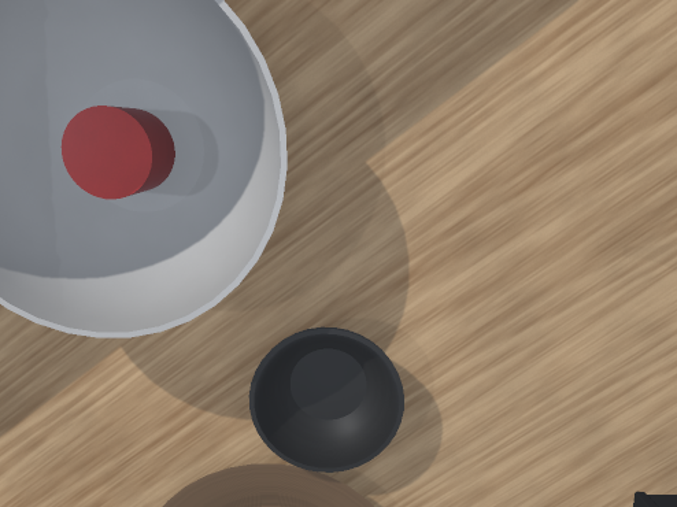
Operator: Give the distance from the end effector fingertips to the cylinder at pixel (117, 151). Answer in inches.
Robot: About 11.5 inches straight-line.
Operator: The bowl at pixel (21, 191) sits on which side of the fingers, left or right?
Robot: The bowl at pixel (21, 191)? left.
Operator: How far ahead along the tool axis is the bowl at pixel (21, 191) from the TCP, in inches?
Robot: About 11.6 inches, forward only.
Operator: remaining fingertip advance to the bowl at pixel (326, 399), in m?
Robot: 0.315 meters more.
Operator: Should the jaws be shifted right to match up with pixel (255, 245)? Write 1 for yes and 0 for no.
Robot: 0
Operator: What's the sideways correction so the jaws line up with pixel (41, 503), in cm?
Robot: 19.8 centimeters to the left.
